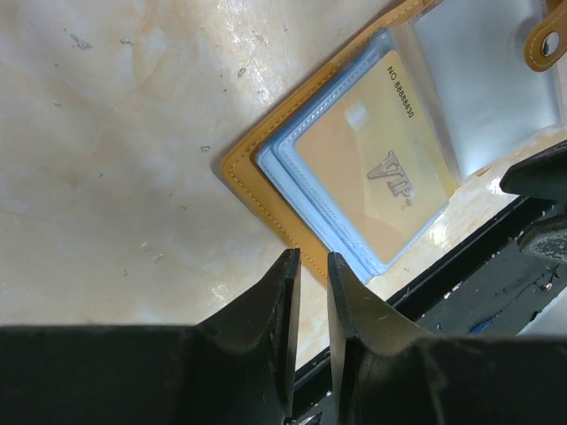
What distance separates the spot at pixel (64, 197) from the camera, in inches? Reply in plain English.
Looking through the camera, the spot at pixel (64, 197) is about 4.8 in away.
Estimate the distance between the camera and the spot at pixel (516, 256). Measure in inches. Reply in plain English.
The range from the camera to the spot at pixel (516, 256) is 10.6 in.
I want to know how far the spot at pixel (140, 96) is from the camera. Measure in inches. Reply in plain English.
The spot at pixel (140, 96) is at a depth of 4.7 in.
